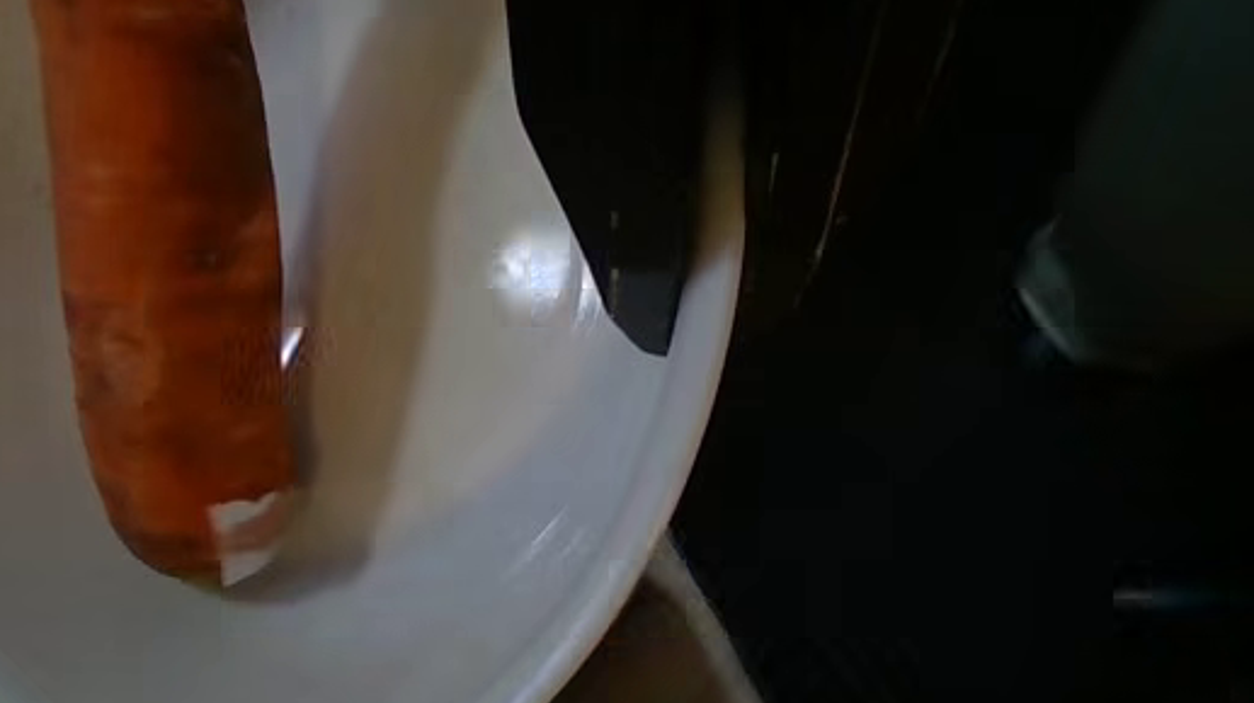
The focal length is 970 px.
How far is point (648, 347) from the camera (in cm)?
8.6
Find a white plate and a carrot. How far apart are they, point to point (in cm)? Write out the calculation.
White plate: pixel (503, 449), depth ≈ 13.0 cm
Carrot: pixel (158, 139), depth ≈ 12.0 cm
Gap in the image plane ≈ 5.7 cm
Depth gap = 13.0 − 12.0 = 1.0 cm
Straight-line distance = √(gap in the image plane² + depth gap²) = √(5.7² + 1.0²) = 5.8 cm
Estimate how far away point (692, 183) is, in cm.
7.2
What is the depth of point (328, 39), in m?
0.147
